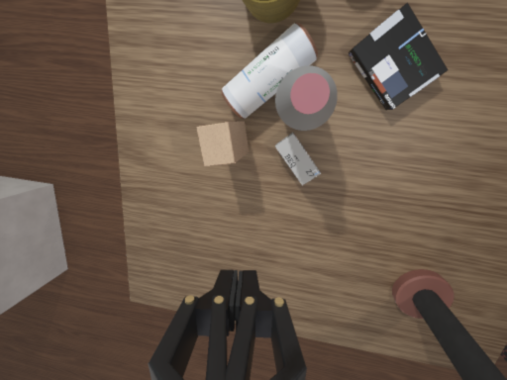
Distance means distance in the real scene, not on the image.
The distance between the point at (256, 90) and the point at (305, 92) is 147 mm.
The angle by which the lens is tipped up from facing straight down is 19°.
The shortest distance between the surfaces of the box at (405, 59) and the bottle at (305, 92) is 60 mm.
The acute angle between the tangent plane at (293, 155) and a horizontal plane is 0°.
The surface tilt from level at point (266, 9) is 86°.
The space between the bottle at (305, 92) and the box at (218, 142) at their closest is 60 mm.
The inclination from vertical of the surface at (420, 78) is 90°.
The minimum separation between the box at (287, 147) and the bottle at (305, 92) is 9 mm.
